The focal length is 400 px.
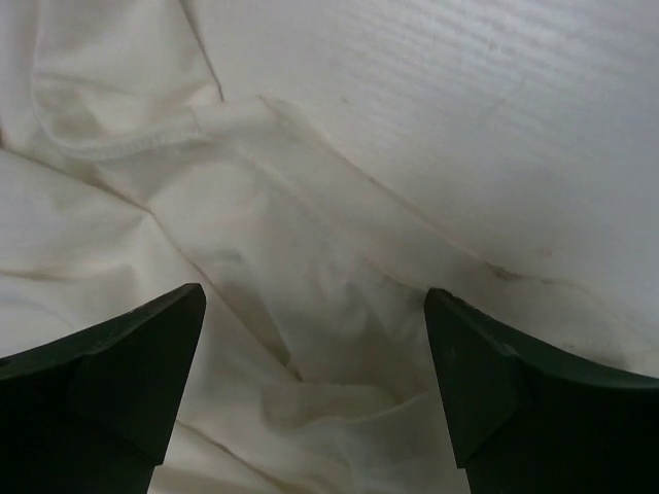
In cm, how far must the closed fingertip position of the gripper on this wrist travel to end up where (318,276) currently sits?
1.7

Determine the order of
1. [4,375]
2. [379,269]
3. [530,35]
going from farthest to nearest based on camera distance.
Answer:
1. [379,269]
2. [530,35]
3. [4,375]

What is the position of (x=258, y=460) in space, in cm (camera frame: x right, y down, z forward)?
(-3.2, 9.3, 17.9)

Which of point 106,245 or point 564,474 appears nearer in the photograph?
point 564,474

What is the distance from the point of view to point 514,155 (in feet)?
0.44

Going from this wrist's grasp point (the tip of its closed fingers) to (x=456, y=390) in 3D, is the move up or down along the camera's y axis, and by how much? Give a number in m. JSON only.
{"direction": "down", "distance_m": 0.022}

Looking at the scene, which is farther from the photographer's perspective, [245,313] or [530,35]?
[245,313]

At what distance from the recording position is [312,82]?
146 millimetres

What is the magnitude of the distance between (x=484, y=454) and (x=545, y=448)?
2.9 centimetres

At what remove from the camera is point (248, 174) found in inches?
6.37

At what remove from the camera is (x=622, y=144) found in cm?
12.5

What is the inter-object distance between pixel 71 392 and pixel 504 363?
0.279 feet

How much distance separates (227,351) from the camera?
0.17 metres

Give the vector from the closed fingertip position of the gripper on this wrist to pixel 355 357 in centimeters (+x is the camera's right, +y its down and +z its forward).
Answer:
(1.7, 2.7, 1.7)

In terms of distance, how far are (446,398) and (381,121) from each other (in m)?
0.10

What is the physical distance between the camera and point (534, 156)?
5.20 inches

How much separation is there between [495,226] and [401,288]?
0.04 m

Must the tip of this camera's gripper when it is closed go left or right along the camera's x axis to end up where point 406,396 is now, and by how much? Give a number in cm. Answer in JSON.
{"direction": "right", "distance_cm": 3.7}

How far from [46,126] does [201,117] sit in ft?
0.19

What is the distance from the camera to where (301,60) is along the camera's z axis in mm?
144

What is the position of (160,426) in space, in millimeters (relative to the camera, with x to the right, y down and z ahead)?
(-49, 50, 114)

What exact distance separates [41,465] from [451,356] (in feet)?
0.33

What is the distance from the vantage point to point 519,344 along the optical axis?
0.09m

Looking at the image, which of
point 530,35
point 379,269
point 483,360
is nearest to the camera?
point 483,360

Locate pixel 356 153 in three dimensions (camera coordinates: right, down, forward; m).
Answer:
(0.010, -0.036, 0.148)

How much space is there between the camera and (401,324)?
0.522ft

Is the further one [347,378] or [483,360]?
[347,378]
